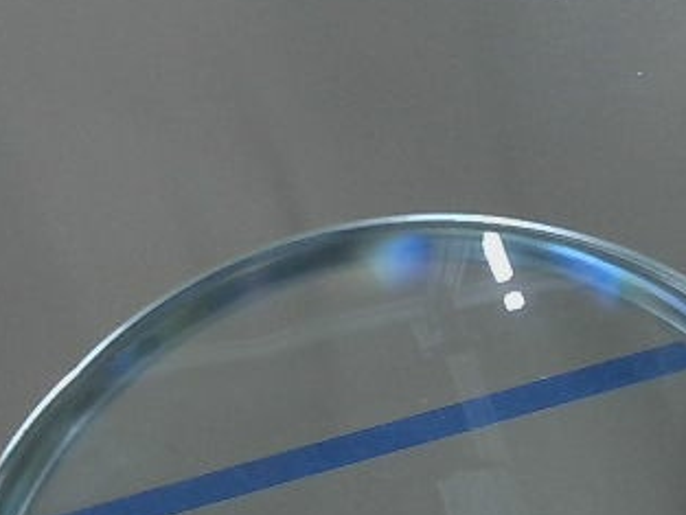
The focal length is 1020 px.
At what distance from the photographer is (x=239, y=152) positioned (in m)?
0.341

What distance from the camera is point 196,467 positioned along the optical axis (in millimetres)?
340

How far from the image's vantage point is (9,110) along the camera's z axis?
33.8 centimetres

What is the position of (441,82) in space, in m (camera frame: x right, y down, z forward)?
(0.033, -0.059, 0.344)

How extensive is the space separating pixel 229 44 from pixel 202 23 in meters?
0.011

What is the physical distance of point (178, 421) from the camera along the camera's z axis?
0.340m

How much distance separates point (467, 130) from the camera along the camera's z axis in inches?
13.53

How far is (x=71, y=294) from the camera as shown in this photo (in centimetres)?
33.8

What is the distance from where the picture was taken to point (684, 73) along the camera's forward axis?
1.137 ft

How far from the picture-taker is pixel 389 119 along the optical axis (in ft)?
1.124

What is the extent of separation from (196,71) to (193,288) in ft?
0.463

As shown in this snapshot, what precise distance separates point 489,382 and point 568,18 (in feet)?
0.417

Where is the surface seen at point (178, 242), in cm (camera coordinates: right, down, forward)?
(-5.4, -0.5, 33.9)

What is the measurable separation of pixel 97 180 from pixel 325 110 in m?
0.078

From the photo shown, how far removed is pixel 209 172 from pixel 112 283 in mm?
48

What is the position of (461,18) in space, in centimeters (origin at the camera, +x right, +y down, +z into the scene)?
(4.0, -8.1, 34.5)

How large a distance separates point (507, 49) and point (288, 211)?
9.2 cm

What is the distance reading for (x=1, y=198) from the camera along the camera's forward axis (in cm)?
33.8
